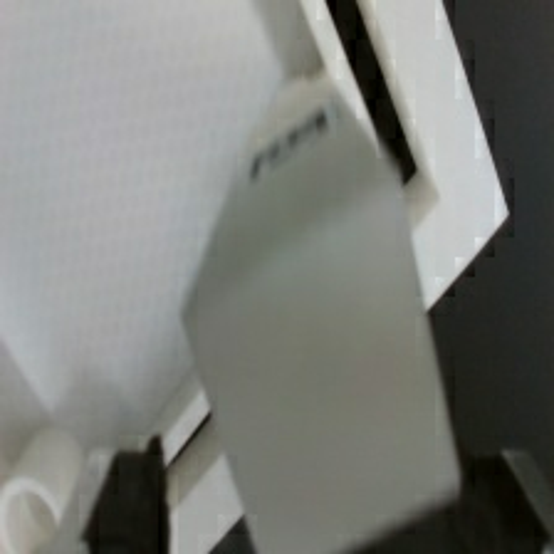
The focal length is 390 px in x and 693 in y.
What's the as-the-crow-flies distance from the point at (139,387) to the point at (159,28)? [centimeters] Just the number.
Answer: 10.0
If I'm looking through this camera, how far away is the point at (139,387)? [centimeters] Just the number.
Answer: 20.1
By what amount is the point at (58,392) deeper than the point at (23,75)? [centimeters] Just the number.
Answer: 3.1
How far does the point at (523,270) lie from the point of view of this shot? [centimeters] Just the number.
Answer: 18.9
